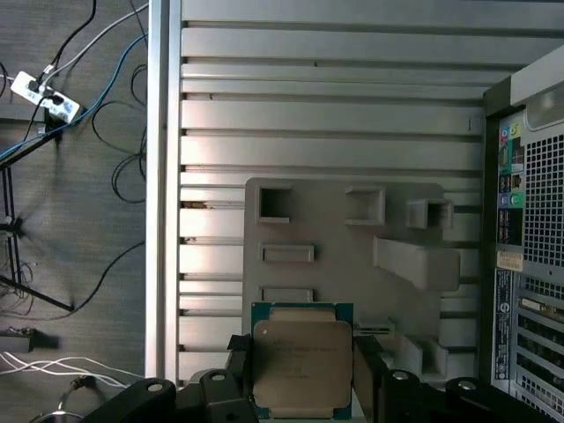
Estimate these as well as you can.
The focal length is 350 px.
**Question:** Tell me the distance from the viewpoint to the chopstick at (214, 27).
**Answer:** No chopstick in view, so I can't say.

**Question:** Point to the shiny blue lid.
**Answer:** No shiny blue lid in view, so I can't say.

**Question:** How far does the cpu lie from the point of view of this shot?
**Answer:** 6 inches or so.

